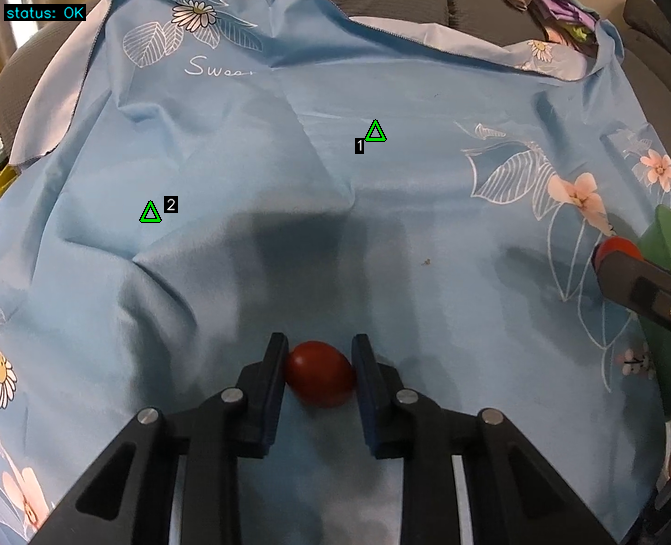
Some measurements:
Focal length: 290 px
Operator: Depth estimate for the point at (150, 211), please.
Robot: 13.7 cm
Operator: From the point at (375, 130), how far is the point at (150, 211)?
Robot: 16.7 cm
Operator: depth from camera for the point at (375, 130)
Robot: 19.7 cm
